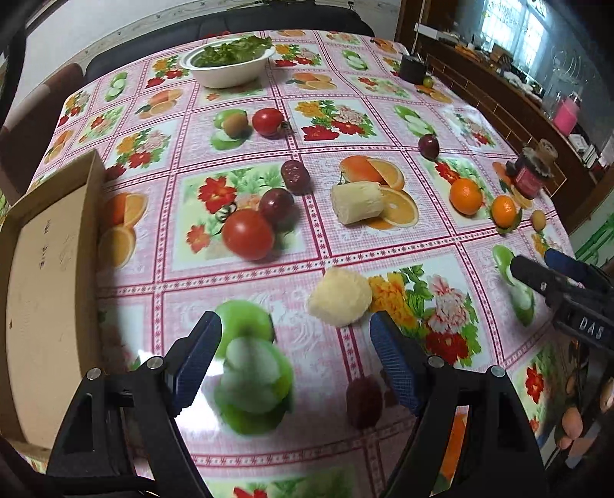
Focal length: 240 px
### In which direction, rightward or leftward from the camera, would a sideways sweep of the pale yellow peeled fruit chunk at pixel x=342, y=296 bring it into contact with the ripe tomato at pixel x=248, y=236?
leftward

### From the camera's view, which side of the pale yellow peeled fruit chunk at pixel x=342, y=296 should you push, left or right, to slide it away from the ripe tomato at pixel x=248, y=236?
left

